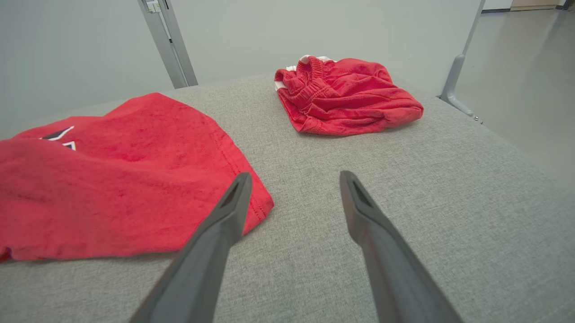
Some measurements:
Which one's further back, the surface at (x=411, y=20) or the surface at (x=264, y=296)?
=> The surface at (x=411, y=20).
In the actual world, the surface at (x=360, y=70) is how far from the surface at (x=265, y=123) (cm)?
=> 15.4 centimeters.
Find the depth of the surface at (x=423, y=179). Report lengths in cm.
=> 20.5 centimeters.
